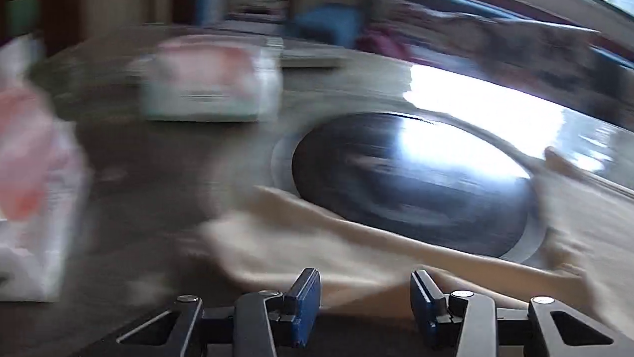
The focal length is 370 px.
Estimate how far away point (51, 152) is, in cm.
17.3
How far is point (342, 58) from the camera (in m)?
0.503
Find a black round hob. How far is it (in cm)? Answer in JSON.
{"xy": [417, 178], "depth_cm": 31.4}
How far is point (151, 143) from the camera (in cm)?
27.9
